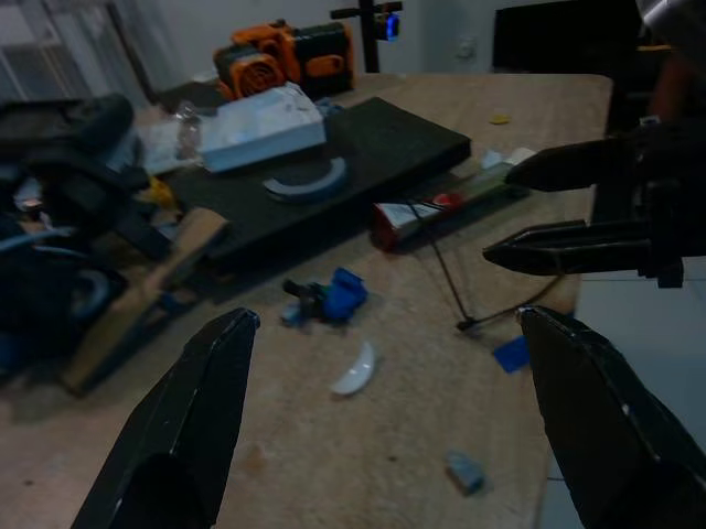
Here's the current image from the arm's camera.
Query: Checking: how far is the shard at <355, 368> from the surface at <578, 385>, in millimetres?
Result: Approx. 187 mm.
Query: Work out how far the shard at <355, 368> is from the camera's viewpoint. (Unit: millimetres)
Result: Approx. 259 mm.
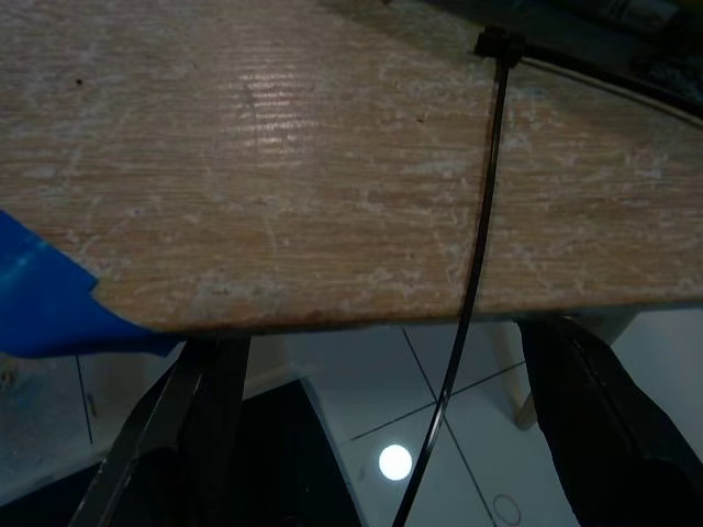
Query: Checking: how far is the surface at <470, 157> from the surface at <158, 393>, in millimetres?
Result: Approx. 77 mm.
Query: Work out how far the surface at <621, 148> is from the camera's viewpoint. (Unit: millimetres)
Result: Approx. 104 mm.
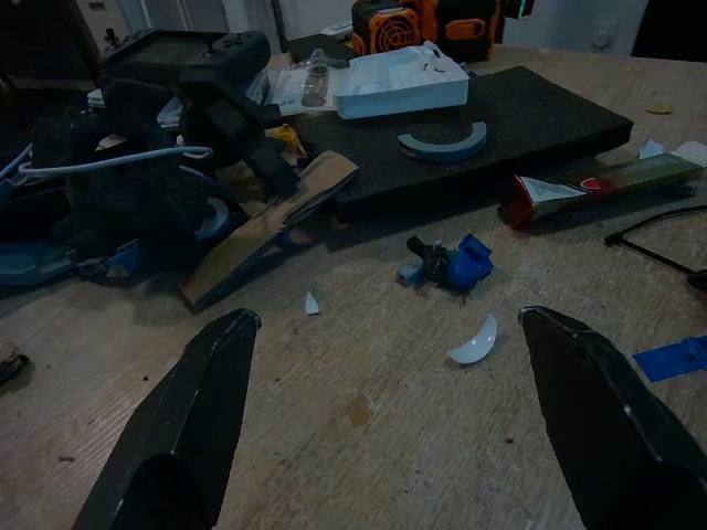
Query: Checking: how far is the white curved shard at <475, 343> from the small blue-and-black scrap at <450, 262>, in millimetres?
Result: Approx. 55 mm.
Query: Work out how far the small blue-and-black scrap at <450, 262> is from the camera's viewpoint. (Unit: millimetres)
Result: Approx. 270 mm.
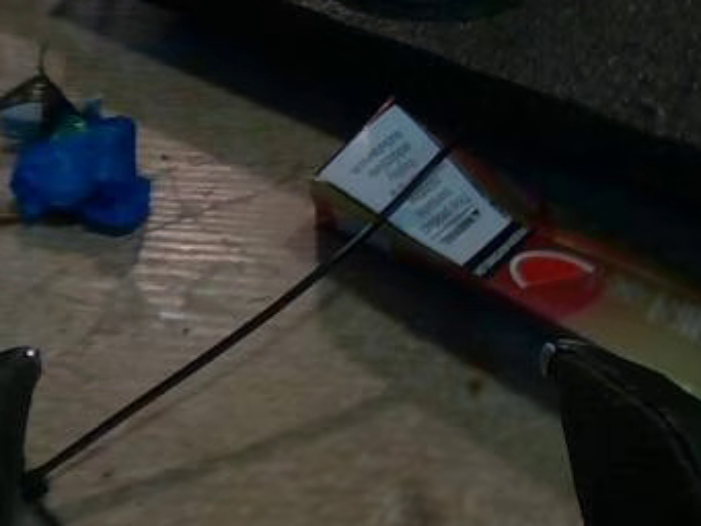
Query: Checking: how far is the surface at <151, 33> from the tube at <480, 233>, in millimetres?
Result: Approx. 149 mm.
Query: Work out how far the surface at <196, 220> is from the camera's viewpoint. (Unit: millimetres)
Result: Approx. 211 mm.
